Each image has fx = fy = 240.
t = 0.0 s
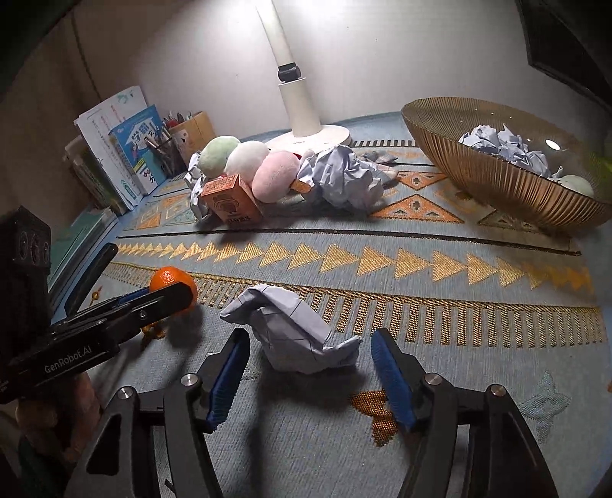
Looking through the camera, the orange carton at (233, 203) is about 20 cm away.
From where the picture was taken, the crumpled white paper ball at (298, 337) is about 9 cm away.
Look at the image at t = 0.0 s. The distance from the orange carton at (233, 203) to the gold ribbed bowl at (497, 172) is 21 cm.
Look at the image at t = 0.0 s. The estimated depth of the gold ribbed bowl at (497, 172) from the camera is 10 cm.
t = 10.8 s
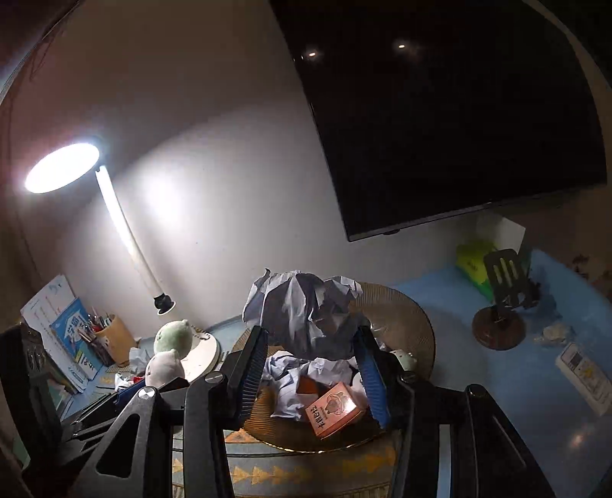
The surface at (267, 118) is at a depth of 32 cm.
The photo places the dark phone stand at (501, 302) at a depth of 23 cm.
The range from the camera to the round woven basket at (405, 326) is 28 cm.
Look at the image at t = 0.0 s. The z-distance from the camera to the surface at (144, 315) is 11 cm.
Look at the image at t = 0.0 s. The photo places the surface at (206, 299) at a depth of 18 cm.
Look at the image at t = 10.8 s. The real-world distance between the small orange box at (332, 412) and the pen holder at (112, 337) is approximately 55 cm.
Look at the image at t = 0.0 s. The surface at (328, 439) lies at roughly 10 cm from the camera.
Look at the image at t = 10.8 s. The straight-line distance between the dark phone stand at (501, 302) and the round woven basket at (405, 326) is 14 cm.
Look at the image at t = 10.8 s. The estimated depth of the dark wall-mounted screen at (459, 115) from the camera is 22 cm.
